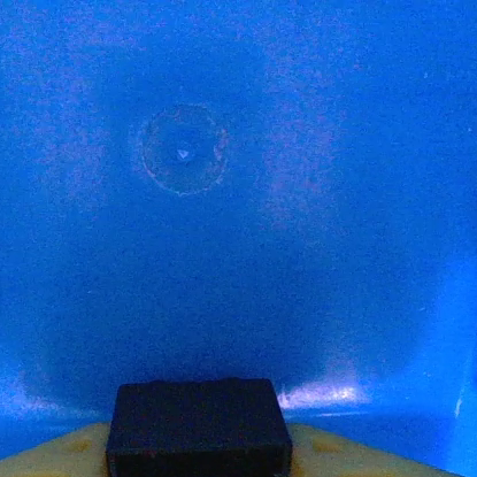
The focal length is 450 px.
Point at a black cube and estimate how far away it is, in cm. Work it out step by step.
Pixel: (198, 453)
Edges: (108, 464), (289, 464)
Span in the image = 289 - 108 = 181 px
True span ~ 3.1 cm
Distance = focal length * true span / span in the image = 450 * 3.1 / 181 = 7.7 cm
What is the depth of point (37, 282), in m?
0.09
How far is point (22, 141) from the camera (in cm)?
7.9
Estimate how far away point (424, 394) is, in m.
0.10
